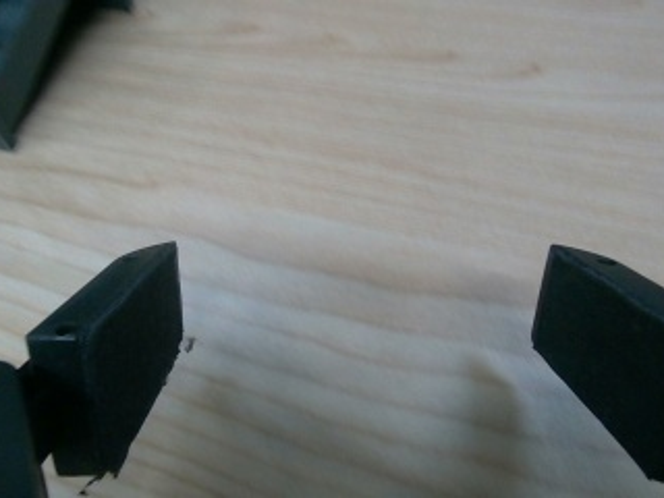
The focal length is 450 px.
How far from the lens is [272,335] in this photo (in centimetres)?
11.6

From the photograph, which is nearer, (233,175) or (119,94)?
(233,175)

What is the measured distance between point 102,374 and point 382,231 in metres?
0.089

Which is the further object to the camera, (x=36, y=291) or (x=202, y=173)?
(x=202, y=173)

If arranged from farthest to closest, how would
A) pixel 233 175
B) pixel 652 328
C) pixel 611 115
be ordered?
pixel 611 115, pixel 233 175, pixel 652 328

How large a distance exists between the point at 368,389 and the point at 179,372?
0.047m

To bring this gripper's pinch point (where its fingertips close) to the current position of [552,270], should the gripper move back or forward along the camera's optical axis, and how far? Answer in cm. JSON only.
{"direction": "back", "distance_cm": 2.2}

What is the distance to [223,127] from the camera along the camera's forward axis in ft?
0.520

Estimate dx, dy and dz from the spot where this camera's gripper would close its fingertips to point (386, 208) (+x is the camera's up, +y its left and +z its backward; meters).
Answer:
(0.019, -0.013, -0.028)

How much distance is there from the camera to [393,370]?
0.112 metres

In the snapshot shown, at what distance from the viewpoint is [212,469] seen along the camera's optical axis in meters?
0.098

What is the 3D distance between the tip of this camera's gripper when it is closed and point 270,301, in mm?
24

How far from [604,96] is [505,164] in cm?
5.7

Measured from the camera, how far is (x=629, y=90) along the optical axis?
17.5 centimetres

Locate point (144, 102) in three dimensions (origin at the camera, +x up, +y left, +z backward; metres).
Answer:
(0.055, 0.070, -0.165)

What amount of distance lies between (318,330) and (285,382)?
0.052ft

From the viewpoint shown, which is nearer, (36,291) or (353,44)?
(36,291)

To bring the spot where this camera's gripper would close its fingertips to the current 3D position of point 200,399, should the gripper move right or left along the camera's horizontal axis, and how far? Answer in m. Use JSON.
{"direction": "left", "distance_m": 0.036}

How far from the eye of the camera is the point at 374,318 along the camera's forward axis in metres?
0.120

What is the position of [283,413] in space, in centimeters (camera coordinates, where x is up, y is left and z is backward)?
(-3.9, 1.2, -10.6)

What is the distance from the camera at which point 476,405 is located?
4.27 inches

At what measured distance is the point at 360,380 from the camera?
11.1 cm

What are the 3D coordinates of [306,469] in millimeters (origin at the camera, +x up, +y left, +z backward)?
(-49, 6, -99)

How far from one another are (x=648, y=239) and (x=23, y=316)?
17.8 centimetres

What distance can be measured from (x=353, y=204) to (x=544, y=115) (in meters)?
0.082

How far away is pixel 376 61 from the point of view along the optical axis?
18.2 centimetres

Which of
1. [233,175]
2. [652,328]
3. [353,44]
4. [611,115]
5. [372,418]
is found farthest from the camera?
[353,44]
